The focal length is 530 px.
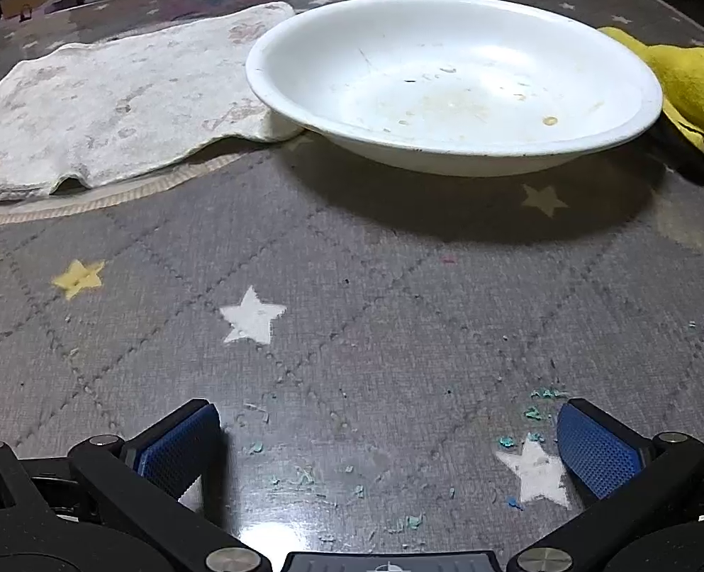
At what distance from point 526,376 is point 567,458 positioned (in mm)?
38

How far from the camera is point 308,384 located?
0.170 metres

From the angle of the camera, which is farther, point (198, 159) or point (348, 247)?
point (198, 159)

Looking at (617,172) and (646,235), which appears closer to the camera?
(646,235)

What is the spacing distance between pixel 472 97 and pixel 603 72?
85 millimetres

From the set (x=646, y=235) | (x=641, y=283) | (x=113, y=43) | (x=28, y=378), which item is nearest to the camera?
(x=28, y=378)

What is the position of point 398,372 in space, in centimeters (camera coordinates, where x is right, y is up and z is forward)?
(1.5, -2.8, 17.2)

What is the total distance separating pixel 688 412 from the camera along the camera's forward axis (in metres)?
0.151

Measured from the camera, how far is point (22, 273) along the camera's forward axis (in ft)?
0.701

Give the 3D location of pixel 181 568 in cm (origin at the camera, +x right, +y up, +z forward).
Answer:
(-2.5, -4.0, 6.4)

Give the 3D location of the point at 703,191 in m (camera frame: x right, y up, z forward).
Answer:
(0.193, 0.052, 0.243)

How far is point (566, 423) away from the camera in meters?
0.137

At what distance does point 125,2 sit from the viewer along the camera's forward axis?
57.7cm

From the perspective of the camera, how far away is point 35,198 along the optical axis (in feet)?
0.851

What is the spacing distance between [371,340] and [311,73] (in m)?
0.194

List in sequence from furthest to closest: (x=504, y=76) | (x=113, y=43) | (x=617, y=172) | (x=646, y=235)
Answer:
(x=113, y=43), (x=504, y=76), (x=617, y=172), (x=646, y=235)

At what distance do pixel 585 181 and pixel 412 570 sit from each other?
0.234 meters

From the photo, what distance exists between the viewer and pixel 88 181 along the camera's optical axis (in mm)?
265

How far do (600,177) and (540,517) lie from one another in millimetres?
186

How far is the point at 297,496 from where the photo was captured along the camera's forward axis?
5.61 inches

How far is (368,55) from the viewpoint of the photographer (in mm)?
339

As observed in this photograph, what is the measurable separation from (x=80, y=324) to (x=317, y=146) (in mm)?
150

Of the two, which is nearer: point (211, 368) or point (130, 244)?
point (211, 368)
